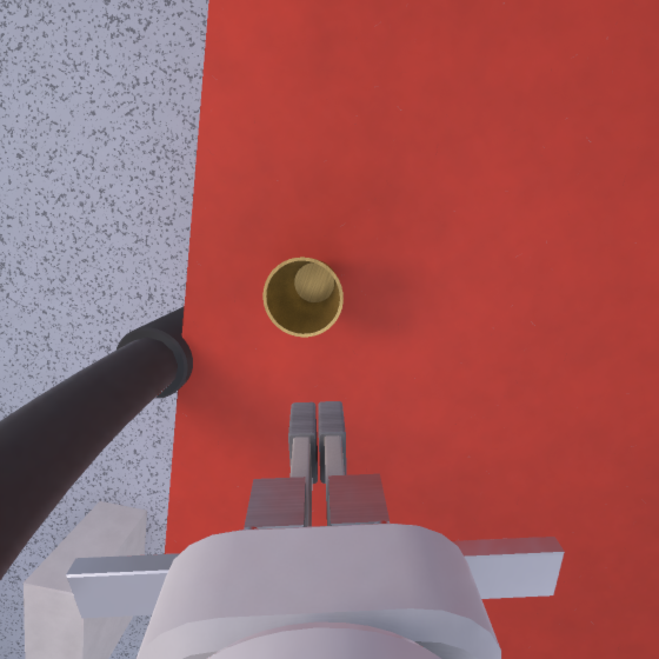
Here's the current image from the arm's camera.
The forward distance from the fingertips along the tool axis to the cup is 12.0 in.
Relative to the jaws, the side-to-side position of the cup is 0.6 in to the left.
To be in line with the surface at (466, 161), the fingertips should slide 6.3 in to the right.
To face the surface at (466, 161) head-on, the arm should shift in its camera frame up.
